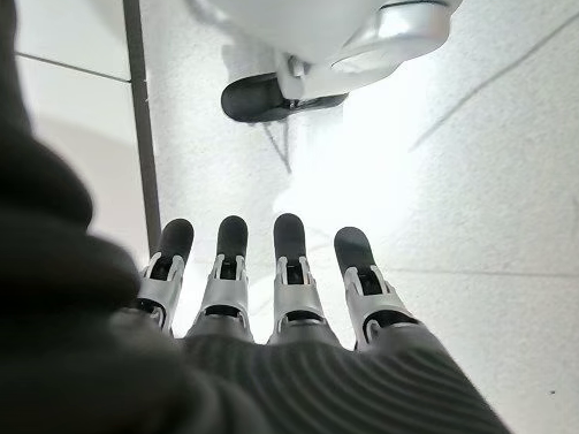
What depth does the camera see the spot at pixel (478, 172) at (centimetres)?
about 54cm
What distance separates the spot at pixel (502, 165) from the camera (centimetres)?
about 53cm
I need to know if the spot at pixel (243, 129) is closer than 70cm to the camera.
yep
Which is farther away in this picture, the spot at pixel (69, 149) or the spot at pixel (306, 122)?
the spot at pixel (306, 122)
what depth is the spot at pixel (319, 233) at
I need it in centimetres.
about 57cm
distance from camera to the spot at pixel (576, 256) (centimetres)?
about 55cm
